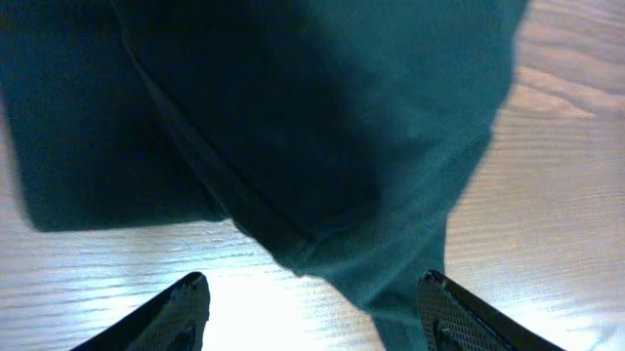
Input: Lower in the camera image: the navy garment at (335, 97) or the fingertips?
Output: The fingertips
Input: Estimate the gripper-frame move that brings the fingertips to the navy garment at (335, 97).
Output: Right 0.012m; up 0.034m; forward 0.107m
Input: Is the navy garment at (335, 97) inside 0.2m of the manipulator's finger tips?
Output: Yep
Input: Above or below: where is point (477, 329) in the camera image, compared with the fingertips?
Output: Below
